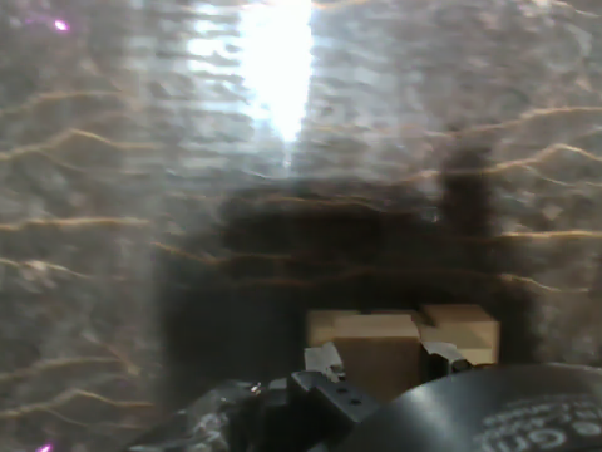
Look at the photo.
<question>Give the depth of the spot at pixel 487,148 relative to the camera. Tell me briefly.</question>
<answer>Estimated at 30.9 centimetres.</answer>
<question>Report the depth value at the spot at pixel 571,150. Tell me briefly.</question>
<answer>Estimated at 31.2 centimetres.</answer>
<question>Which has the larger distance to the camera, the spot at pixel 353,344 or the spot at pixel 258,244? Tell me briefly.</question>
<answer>The farther one is the spot at pixel 258,244.</answer>
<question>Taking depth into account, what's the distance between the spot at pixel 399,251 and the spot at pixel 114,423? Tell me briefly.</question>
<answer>~19.0 centimetres</answer>
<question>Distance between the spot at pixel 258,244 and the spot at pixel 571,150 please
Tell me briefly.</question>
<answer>~17.5 centimetres</answer>
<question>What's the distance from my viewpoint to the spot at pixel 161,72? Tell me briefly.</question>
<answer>Roughly 29.3 centimetres from the viewpoint.</answer>
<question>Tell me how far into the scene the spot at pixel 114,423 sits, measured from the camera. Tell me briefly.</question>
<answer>Around 32.4 centimetres.</answer>
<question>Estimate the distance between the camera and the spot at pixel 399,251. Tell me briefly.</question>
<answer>About 31.6 centimetres from the camera.</answer>
